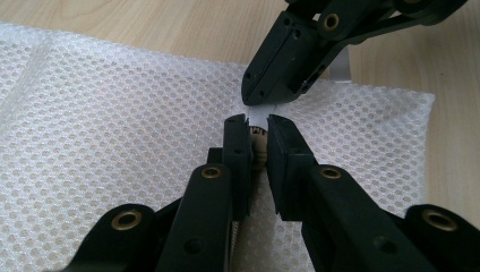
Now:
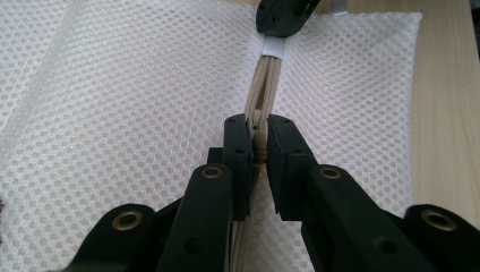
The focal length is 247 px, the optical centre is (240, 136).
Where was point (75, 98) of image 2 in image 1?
[17, 181]
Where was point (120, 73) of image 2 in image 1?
[78, 148]
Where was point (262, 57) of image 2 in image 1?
hidden
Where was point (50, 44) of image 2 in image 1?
out of view
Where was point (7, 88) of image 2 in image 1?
out of view
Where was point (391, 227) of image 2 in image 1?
on the gripper
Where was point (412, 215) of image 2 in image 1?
on the gripper
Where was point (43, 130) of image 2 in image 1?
out of view
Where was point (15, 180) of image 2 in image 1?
out of view
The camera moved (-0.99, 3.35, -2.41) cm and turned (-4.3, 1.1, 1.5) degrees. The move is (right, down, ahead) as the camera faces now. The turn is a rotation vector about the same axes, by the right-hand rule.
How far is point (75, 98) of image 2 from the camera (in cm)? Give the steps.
Match in image 1: (17, 181)
Lens distortion: small
Corrected for the turn = (17, 181) rotated by (4.3, -1.1, -1.5) degrees = (12, 169)
Shift in y = 169 - 98 = 71 px
Pixels from centre = 169 - 136 = 33 px
Depth = (focal length * move down - pixels from centre * move ahead) / shift = (247 * 3.35 - 33 * (-2.41)) / 71 = (827.45 - (-79.53)) / 71 = 906.98 / 71 = 12.8 cm
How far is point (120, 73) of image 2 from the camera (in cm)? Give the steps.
Match in image 1: (78, 148)
Lens distortion: small
Corrected for the turn = (78, 148) rotated by (4.3, -1.1, -1.5) degrees = (72, 134)
Shift in y = 134 - 73 = 61 px
Pixels from centre = 134 - 136 = -2 px
Depth = (focal length * move down - pixels from centre * move ahead) / shift = (247 * 3.35 - (-2) * (-2.41)) / 61 = (827.45 - 4.82) / 61 = 822.63 / 61 = 13.5 cm
